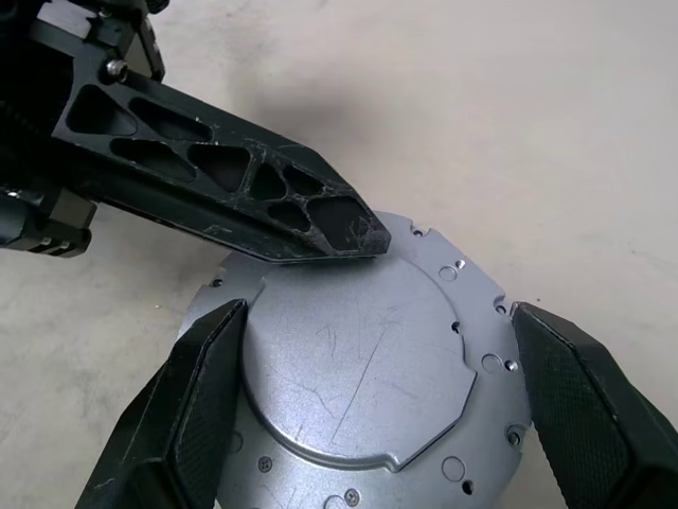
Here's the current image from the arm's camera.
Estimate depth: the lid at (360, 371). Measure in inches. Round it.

I'd say 4 inches.

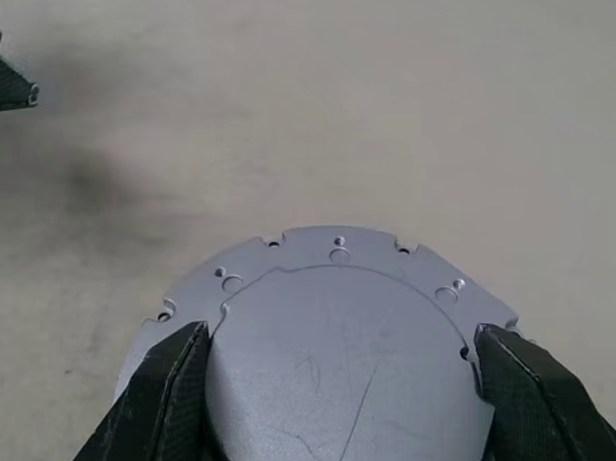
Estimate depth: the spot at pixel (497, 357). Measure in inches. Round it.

I'd say 4 inches.

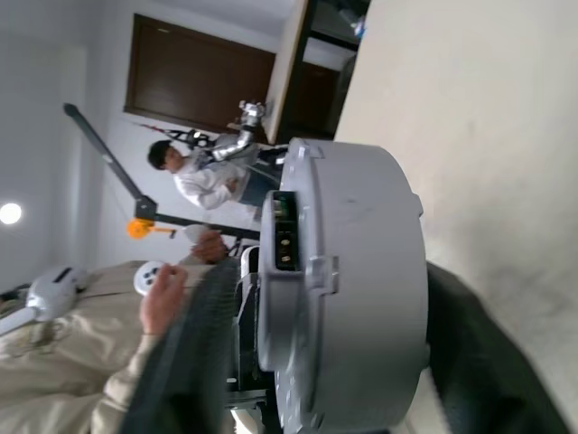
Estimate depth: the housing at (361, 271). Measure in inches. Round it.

I'd say 3 inches.

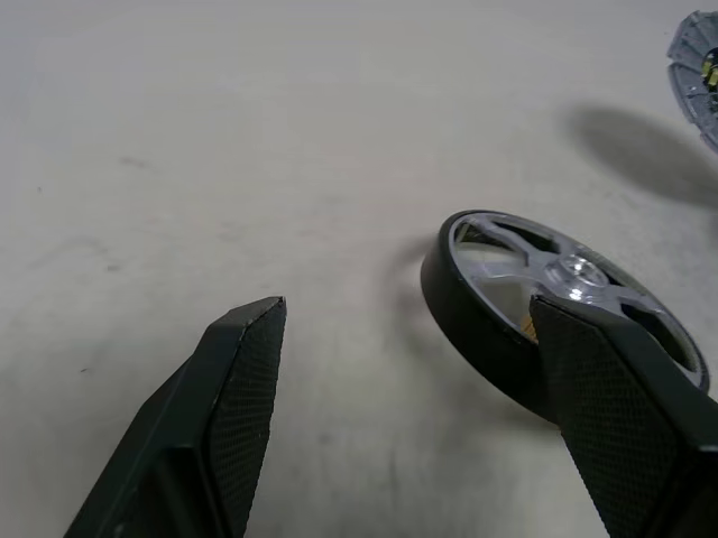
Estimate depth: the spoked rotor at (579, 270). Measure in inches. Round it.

I'd say 5 inches.

